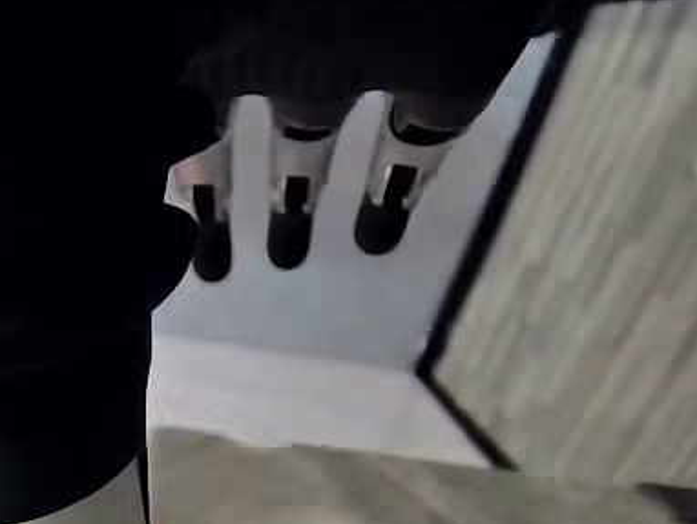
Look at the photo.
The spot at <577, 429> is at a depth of 103.8 cm.
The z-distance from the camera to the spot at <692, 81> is 99.0 cm.
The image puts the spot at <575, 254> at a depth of 113.2 cm.
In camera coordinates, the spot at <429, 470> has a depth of 25.2 cm.
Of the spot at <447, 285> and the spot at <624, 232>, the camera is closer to the spot at <624, 232>.
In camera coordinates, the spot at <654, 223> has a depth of 99.3 cm.
